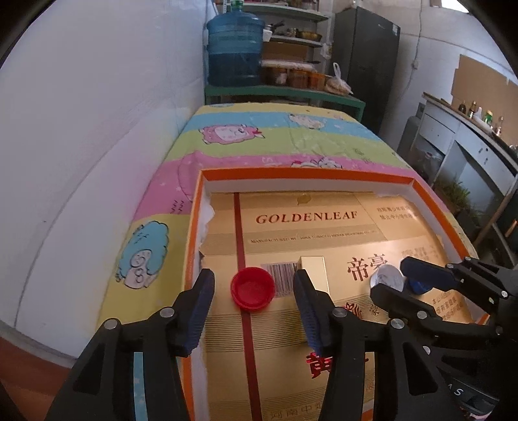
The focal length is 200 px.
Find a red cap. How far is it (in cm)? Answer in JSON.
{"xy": [252, 287], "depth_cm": 13.8}
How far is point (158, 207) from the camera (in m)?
0.204
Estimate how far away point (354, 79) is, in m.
1.380
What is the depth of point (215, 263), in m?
0.153
